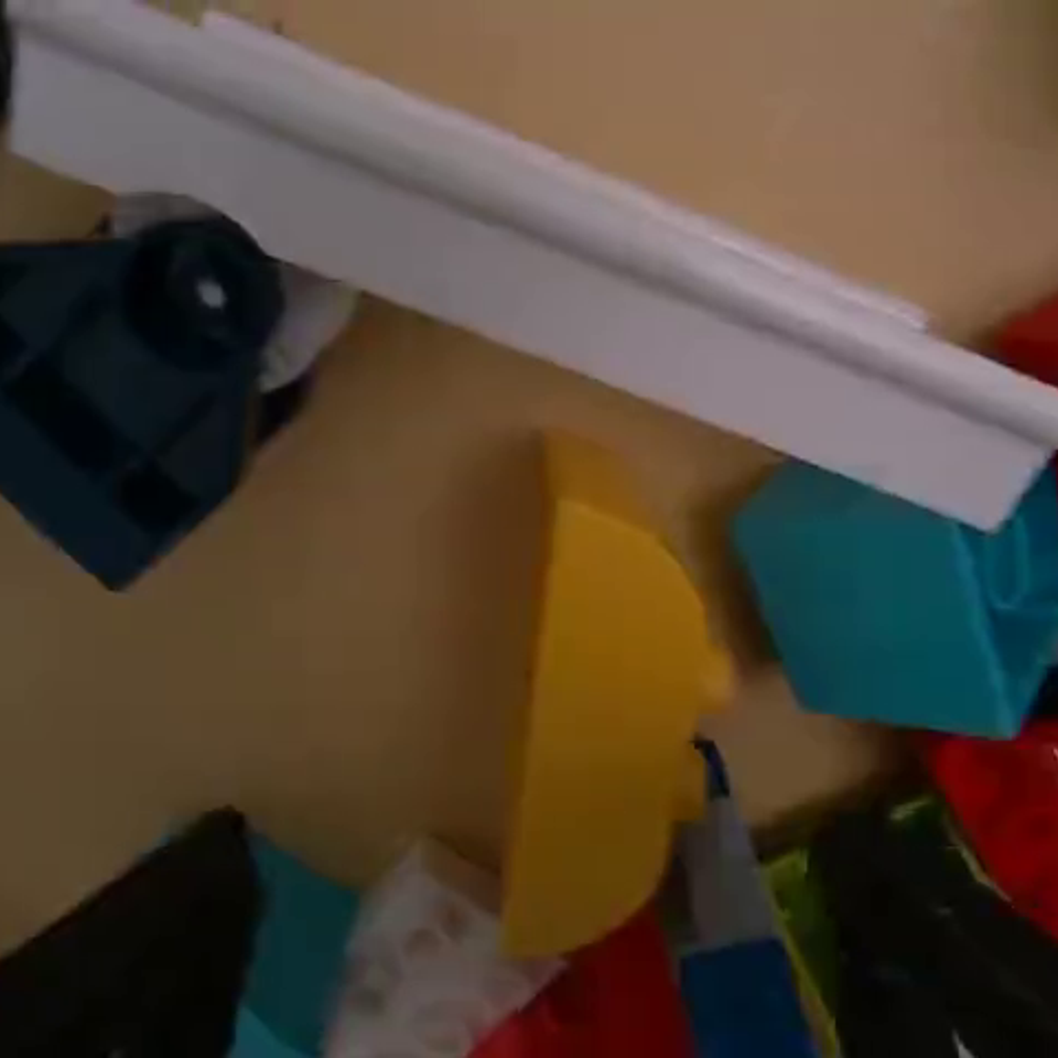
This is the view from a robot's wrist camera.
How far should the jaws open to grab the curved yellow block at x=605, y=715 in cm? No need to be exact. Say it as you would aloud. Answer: two centimetres
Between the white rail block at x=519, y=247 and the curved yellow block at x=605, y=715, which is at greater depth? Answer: the curved yellow block
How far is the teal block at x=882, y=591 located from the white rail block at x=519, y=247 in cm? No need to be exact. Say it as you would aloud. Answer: six centimetres
